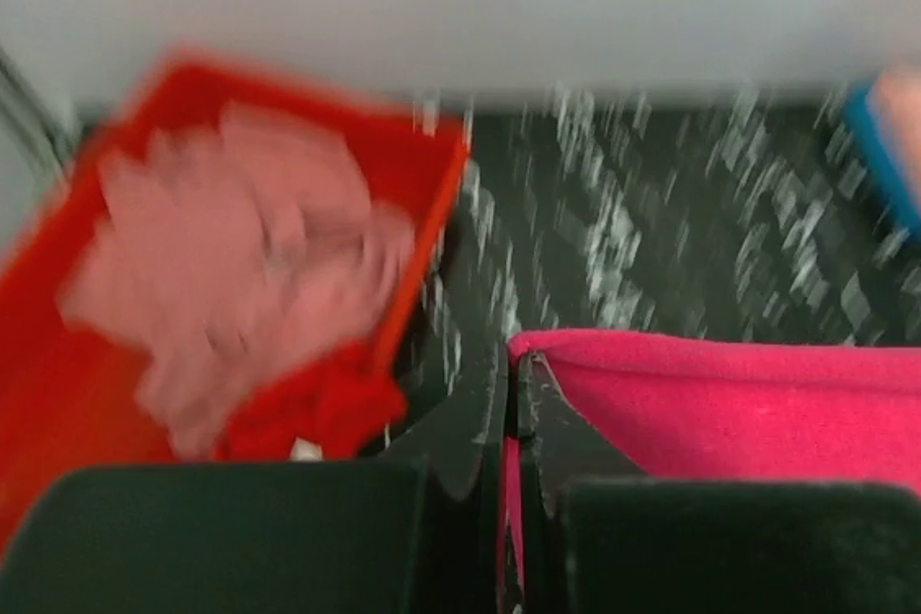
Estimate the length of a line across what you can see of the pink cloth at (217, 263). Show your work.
True size ≈ 24.8 cm
Edge pixels: (126, 341), (348, 154)
Size in pixels = √((348 − 126)² + (341 − 154)²) = 290 px
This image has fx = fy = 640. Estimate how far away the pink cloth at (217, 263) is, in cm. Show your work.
Depth = focal length × true size ÷ size in pixels = 640 × 24.8 ÷ 290 = 54.7 cm
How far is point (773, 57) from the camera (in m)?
0.725
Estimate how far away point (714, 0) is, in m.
0.637
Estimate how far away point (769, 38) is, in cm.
69.6
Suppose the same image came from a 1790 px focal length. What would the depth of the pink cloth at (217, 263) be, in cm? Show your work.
Depth = focal length × true size ÷ size in pixels = 1790 × 24.8 ÷ 290 = 153.1 cm
